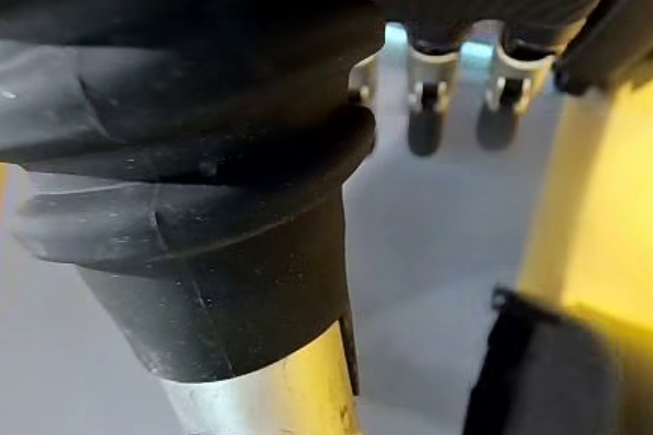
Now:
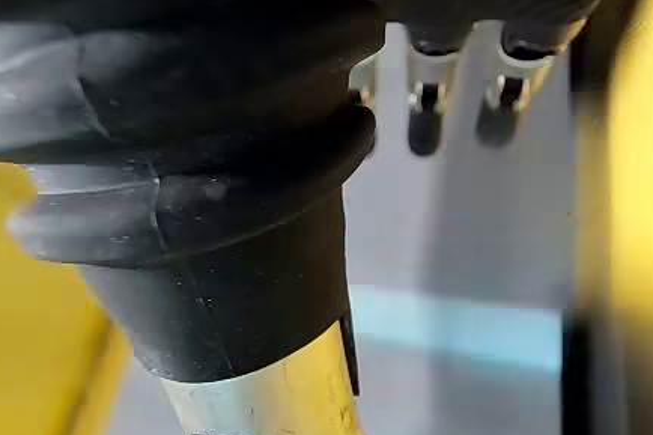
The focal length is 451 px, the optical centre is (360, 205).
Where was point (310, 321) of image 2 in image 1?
on the gripper
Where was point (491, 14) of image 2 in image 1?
on the gripper
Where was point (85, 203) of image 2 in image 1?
on the gripper
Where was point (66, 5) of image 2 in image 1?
on the gripper
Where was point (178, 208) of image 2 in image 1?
on the gripper
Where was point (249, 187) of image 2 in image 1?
on the gripper
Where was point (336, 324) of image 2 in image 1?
on the gripper
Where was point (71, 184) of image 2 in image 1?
on the gripper
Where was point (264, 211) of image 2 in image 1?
on the gripper
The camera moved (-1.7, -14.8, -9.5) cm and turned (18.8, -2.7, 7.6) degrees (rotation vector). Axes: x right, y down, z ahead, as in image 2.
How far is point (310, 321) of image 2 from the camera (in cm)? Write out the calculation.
Same point in image 1: it moves with the camera, so can't triangulate
Depth by eye ≈ 8.7 cm
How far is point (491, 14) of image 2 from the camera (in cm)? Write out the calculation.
Same point in image 1: it moves with the camera, so can't triangulate
Depth by eye ≈ 9.0 cm
